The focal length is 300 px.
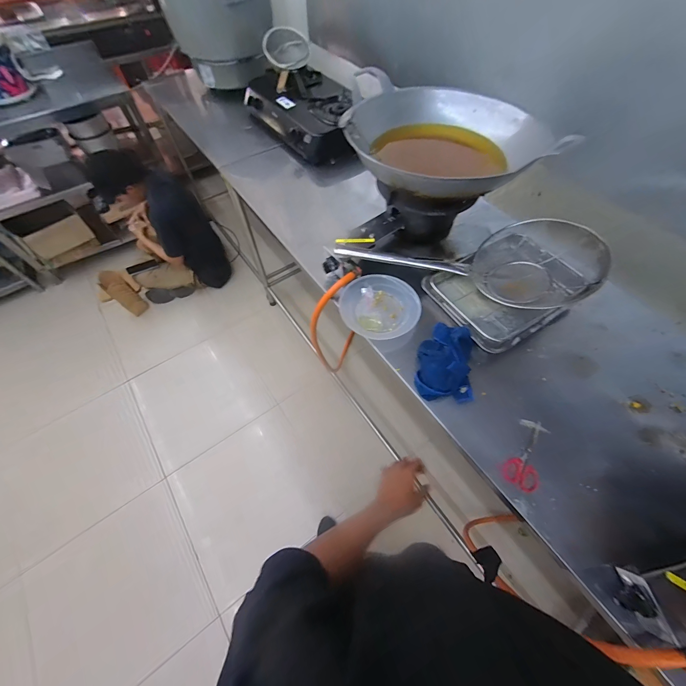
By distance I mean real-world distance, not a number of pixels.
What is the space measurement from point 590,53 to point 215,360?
2374mm

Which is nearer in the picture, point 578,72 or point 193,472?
point 578,72

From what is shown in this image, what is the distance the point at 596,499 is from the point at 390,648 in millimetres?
532

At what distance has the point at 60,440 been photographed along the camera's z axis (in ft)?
5.072

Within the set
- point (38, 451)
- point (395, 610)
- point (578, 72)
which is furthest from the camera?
point (38, 451)

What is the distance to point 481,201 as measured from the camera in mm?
1064

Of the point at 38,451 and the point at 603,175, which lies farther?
the point at 38,451

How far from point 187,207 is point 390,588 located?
2.054 metres

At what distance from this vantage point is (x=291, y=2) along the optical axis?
160.9 centimetres

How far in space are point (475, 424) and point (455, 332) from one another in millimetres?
224

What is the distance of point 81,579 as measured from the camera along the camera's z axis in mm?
1354

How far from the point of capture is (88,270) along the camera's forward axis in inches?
82.71

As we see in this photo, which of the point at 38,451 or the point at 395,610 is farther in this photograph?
the point at 38,451

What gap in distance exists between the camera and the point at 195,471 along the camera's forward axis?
1538 mm

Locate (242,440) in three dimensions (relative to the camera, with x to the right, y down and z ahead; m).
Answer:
(-0.581, 0.561, 1.702)

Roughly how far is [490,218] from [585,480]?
861 mm

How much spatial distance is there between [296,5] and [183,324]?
199.6 centimetres

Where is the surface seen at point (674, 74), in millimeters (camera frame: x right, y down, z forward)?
(667, -540, 595)

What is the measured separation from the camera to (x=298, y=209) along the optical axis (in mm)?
1437

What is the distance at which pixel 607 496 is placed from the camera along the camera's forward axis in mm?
591

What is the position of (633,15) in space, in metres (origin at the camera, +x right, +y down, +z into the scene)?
(0.627, -0.709, 0.639)

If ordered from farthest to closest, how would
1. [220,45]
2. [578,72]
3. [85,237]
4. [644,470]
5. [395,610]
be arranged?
[85,237] → [220,45] → [578,72] → [644,470] → [395,610]

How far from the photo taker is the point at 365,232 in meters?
0.874
